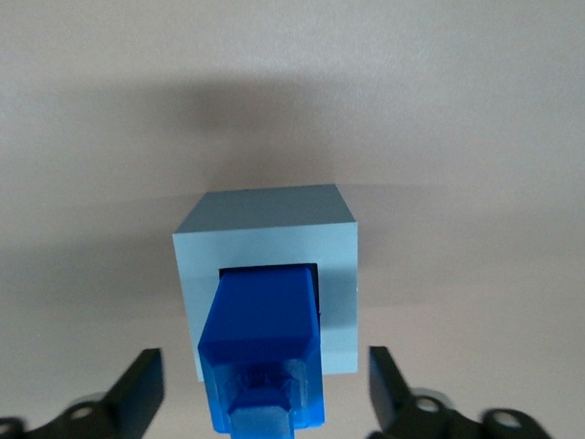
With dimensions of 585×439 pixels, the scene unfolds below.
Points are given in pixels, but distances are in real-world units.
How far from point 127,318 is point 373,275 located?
18.8 centimetres

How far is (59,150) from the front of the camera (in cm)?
24.0

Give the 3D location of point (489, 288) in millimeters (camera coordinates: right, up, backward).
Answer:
(148, -52, -276)

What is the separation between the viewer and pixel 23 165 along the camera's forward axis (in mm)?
243

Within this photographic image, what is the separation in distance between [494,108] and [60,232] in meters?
0.304

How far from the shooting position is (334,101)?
0.763ft

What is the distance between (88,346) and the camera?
28.8 centimetres

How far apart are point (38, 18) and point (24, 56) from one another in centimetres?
2.4

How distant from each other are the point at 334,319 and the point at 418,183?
115 millimetres

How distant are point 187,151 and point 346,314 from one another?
14.3cm

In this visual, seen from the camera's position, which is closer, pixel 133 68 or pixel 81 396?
pixel 133 68

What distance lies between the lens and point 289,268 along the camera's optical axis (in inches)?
7.19

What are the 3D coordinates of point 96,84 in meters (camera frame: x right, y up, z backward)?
(-0.121, 0.084, -0.227)

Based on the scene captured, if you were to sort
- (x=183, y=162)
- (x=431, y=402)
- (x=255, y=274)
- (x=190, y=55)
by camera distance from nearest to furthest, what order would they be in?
(x=431, y=402) < (x=255, y=274) < (x=190, y=55) < (x=183, y=162)

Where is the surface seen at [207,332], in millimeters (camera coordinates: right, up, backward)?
(-32, -43, -140)

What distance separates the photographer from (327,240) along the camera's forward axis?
0.582ft

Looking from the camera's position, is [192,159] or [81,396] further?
[81,396]

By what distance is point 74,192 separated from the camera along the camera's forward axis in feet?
0.817

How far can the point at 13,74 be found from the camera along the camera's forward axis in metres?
0.225

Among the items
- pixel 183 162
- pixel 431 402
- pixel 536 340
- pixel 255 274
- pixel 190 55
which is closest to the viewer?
pixel 431 402

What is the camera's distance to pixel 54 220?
0.837 feet

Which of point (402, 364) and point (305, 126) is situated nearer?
point (305, 126)

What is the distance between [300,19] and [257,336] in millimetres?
182
